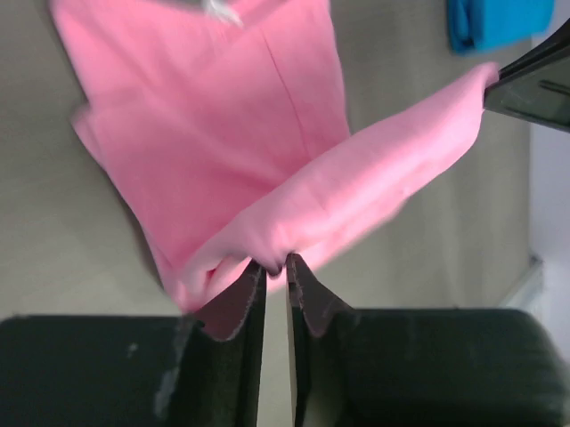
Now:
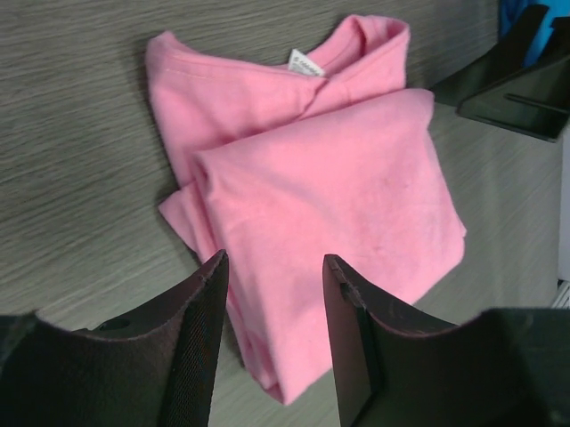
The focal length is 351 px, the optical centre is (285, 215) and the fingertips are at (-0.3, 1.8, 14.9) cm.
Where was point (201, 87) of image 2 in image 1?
[104, 18]
